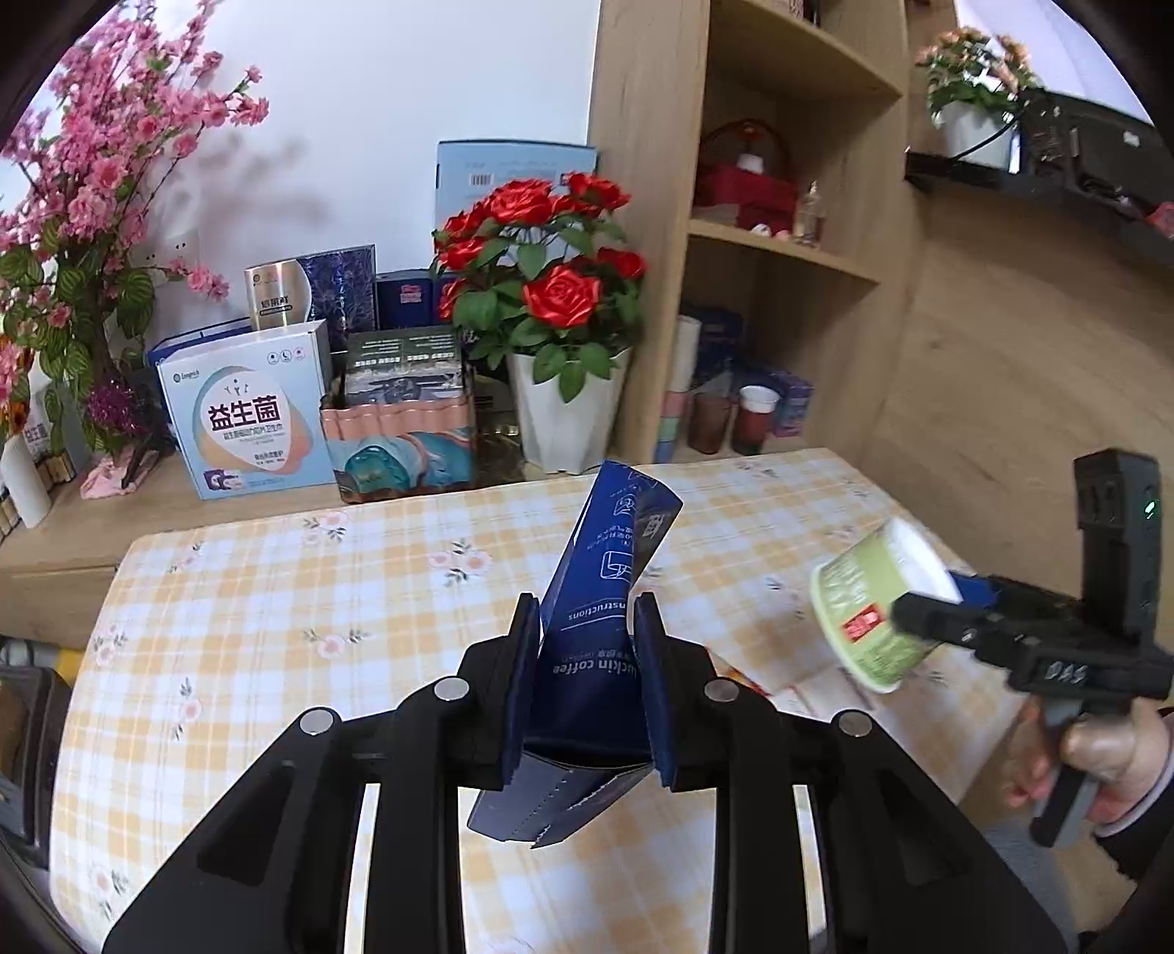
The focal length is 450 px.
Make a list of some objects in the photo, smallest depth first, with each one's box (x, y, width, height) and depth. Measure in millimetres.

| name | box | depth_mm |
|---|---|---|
| red rose potted plant | [434, 173, 211, 300] | 449 |
| light blue box | [158, 321, 177, 179] | 494 |
| dark blue patterned box | [246, 245, 130, 107] | 555 |
| light blue box | [435, 139, 163, 89] | 584 |
| clear glass bottle | [792, 181, 34, 66] | 587 |
| red basket | [694, 119, 104, 115] | 642 |

